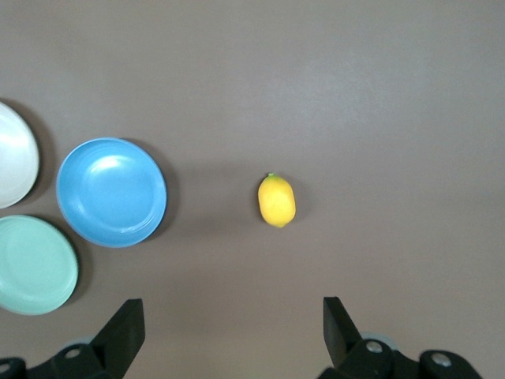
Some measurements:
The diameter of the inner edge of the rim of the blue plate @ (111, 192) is 184 mm.
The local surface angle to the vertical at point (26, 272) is 89°.
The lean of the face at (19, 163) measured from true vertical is 89°.
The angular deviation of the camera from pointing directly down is 11°.
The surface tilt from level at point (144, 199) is 2°.
